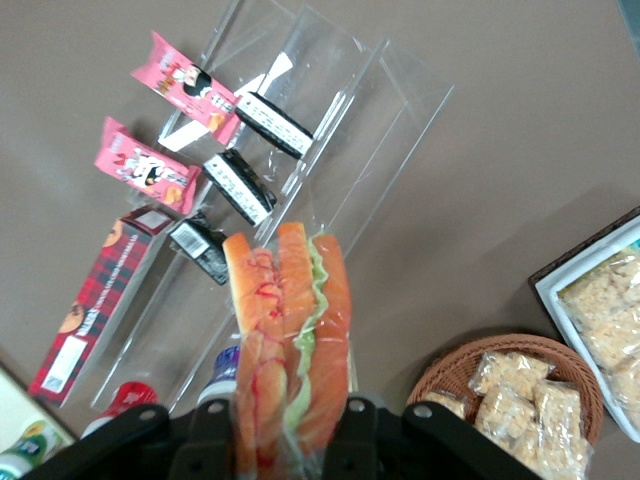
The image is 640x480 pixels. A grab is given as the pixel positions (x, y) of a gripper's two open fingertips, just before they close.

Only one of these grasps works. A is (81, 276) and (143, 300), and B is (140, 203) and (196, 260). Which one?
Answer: A

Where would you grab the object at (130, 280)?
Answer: [[71, 282], [133, 329]]

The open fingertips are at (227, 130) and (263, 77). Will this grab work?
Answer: Yes

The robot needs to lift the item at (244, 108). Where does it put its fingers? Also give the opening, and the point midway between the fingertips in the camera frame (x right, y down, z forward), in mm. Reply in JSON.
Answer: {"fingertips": [[260, 148], [291, 104]], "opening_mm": 51, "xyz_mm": [-47, -111, 375]}

